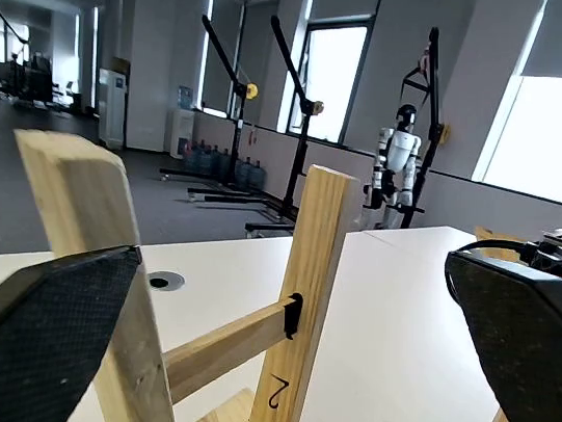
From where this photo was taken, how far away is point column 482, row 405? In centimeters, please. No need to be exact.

Looks like 35 centimeters.

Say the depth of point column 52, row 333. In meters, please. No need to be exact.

It's roughly 0.07 meters from the lens.

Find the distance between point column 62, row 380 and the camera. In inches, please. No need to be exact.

It's roughly 3 inches from the lens.

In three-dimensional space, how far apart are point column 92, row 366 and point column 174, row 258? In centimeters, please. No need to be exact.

Roughly 49 centimeters in a straight line.

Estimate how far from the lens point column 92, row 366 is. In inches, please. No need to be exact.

About 3 inches.

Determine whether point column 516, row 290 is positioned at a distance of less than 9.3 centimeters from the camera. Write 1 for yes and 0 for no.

1

